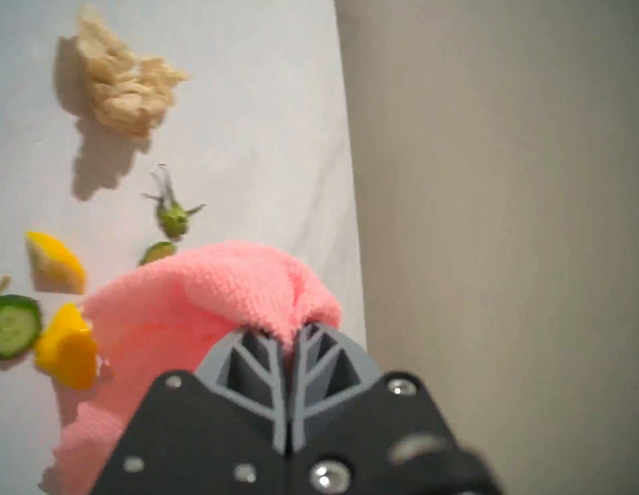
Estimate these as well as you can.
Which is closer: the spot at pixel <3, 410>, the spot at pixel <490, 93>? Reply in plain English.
I'd say the spot at pixel <3, 410>.
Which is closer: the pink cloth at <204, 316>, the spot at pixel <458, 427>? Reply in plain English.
I'd say the pink cloth at <204, 316>.
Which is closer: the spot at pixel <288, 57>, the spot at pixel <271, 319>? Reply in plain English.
I'd say the spot at pixel <271, 319>.
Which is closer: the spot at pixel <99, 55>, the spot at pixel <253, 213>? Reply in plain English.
I'd say the spot at pixel <99, 55>.
